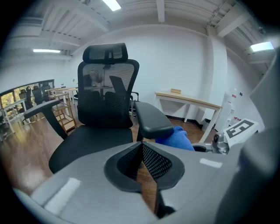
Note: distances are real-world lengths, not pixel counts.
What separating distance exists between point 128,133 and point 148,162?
0.425m

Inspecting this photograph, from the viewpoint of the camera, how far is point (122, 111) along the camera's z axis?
0.491 meters

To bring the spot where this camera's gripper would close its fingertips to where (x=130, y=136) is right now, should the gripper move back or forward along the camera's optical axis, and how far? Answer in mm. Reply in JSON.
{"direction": "forward", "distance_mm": 349}

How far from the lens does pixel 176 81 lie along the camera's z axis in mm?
1432

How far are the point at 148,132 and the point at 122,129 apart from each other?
455 millimetres

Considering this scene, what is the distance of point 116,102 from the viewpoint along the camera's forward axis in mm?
474

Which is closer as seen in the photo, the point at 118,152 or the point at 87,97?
the point at 118,152

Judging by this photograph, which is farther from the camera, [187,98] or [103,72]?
[187,98]

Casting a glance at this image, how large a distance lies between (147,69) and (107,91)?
1.448 metres

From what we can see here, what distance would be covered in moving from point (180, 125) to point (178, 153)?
1.765 meters

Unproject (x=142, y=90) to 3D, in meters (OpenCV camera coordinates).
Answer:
(0.066, -0.529, 1.726)

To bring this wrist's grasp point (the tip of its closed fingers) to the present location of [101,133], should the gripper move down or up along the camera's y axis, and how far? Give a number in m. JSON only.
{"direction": "down", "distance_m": 0.128}

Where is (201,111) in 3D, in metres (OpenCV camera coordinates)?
(1.643, 0.037, 1.401)

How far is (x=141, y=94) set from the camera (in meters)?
1.769

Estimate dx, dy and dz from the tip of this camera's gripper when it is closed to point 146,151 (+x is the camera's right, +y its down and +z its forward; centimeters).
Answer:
(0.2, 0.9, -2.2)

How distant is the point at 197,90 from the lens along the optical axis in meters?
1.337

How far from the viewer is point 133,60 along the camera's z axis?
0.445 meters

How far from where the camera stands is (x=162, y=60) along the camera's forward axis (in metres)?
1.342

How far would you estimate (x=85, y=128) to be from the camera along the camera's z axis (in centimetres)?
44.6

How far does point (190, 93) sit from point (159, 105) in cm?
88.0

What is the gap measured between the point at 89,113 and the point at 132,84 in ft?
1.365

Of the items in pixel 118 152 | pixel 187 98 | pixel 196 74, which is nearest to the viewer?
pixel 118 152

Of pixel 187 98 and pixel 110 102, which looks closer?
pixel 110 102

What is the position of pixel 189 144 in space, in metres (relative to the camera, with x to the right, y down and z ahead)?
(0.105, 0.072, 0.110)

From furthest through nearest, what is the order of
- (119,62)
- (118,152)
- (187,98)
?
(187,98) > (119,62) > (118,152)

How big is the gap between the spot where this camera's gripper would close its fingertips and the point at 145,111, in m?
0.107

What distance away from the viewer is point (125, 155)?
2.57 inches
